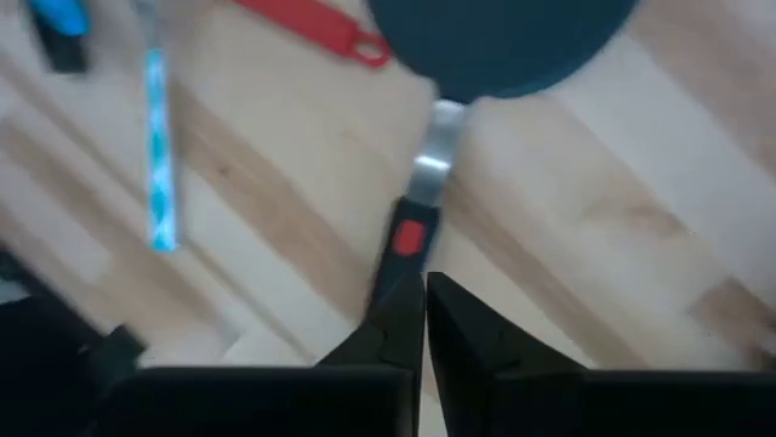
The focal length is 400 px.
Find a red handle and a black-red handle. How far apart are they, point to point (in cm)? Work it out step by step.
Red handle: pixel (319, 22), depth ≈ 21.1 cm
Black-red handle: pixel (408, 242), depth ≈ 20.9 cm
Gap in the image plane ≈ 12.7 cm
Depth gap = 21.1 - 20.9 = 0.2 cm
Distance = √(gap in the image plane² + depth gap²) = √(12.7² + 0.2²) = 12.7 cm
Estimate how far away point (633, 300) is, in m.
0.227
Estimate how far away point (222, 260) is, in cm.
25.8
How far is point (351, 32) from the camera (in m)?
0.212
